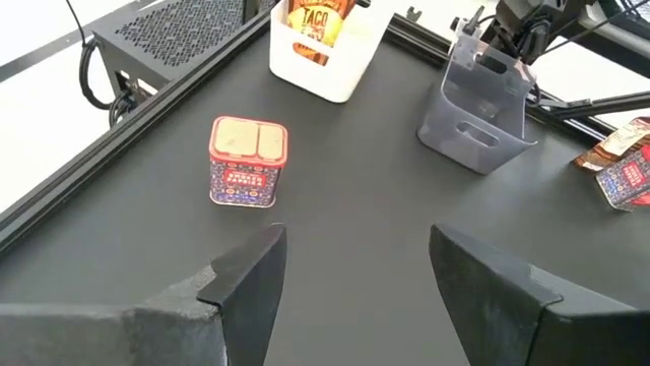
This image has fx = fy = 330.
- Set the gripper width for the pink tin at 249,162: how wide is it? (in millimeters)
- 62 mm
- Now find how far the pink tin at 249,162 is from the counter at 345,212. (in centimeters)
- 13.8 cm
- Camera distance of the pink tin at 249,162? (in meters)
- 0.279 m
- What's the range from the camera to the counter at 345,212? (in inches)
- 14.7 in
